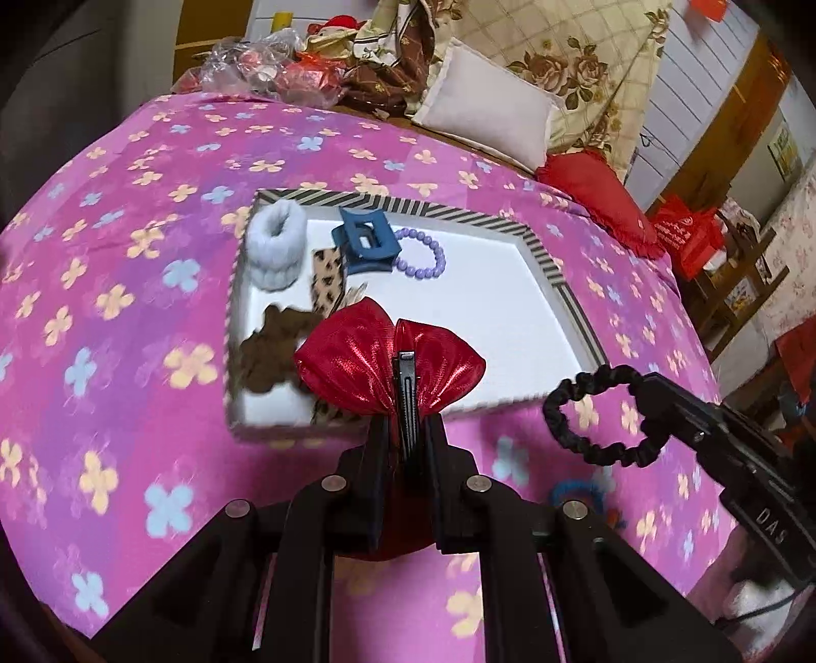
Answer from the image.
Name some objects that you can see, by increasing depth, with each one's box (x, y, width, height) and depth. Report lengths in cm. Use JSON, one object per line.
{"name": "brown scrunchie", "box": [240, 304, 83, 89], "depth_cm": 17.7}
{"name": "light grey fluffy scrunchie", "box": [246, 199, 61, 92], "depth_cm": 21.4}
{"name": "blue hair tie", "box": [549, 479, 56, 37], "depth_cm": 21.8}
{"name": "purple bead bracelet", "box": [393, 228, 53, 52], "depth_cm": 29.0}
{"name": "red pillow", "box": [536, 150, 129, 109], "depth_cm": 66.9}
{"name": "white pillow", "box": [413, 39, 149, 133], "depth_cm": 67.1}

